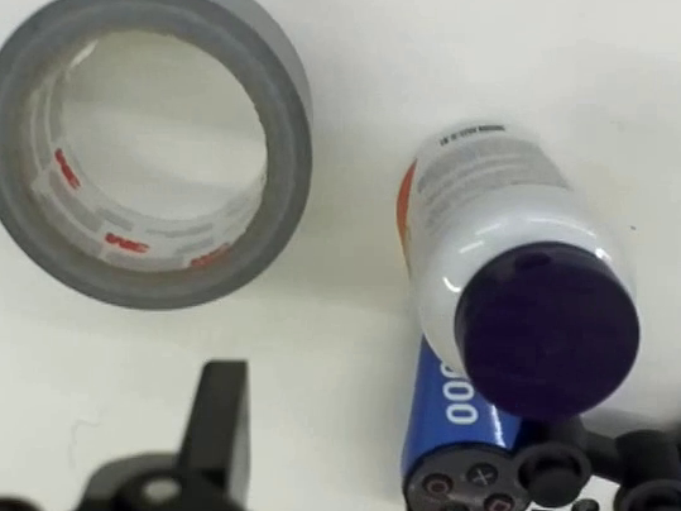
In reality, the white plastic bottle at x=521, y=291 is 5.6cm wide.
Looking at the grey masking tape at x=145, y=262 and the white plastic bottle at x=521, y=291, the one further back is the grey masking tape.
